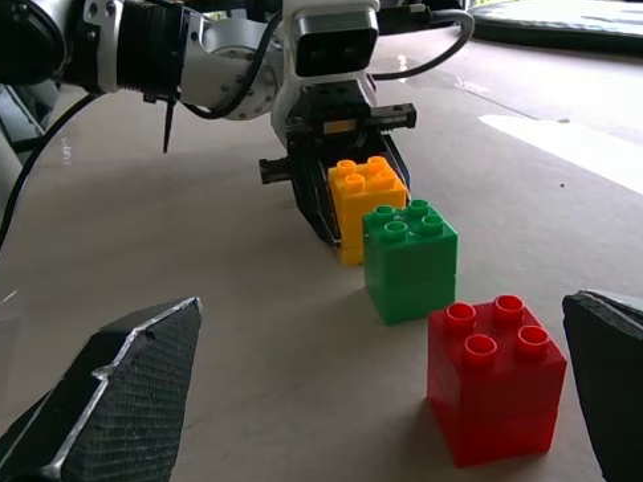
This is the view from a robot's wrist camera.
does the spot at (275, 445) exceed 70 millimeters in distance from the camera Yep
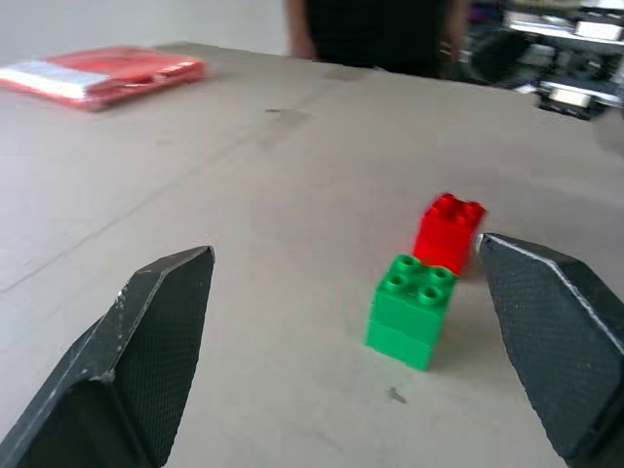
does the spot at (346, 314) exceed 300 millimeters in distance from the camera Nope
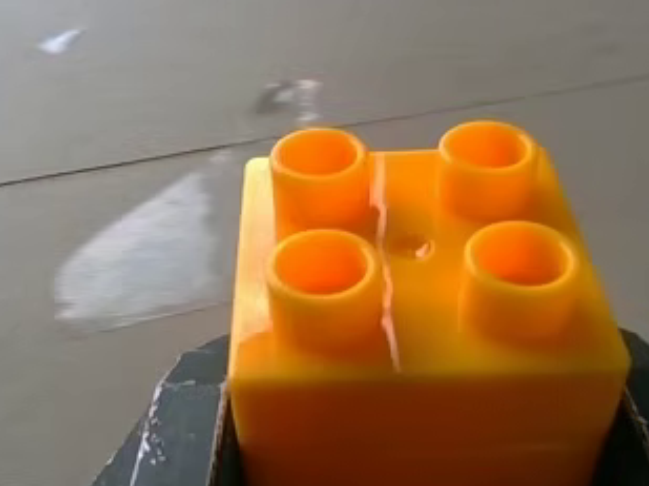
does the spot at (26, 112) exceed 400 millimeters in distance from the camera Nope
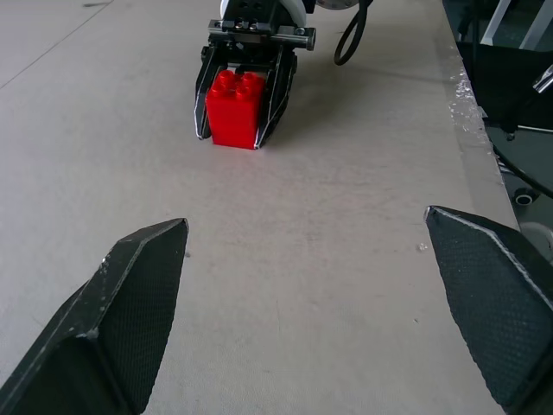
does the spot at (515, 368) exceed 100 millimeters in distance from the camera Nope
